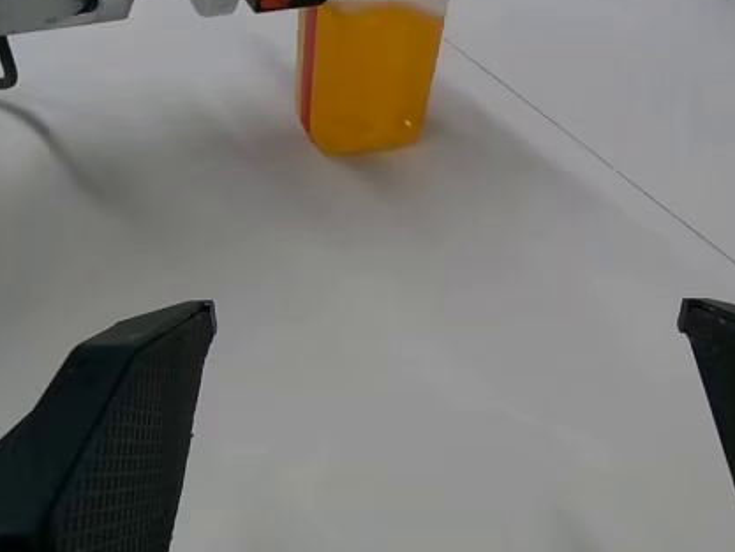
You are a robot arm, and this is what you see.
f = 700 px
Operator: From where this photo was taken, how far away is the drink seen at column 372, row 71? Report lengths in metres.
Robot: 0.288 metres
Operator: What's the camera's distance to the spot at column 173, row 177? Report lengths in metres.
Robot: 0.286 metres
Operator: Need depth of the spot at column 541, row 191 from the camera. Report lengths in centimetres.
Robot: 31.1 centimetres
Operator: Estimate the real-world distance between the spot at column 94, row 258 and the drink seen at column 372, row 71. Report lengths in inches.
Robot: 5.2 inches
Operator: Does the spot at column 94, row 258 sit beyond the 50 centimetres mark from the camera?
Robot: No
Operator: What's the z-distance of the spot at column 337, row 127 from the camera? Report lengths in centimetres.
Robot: 30.2 centimetres
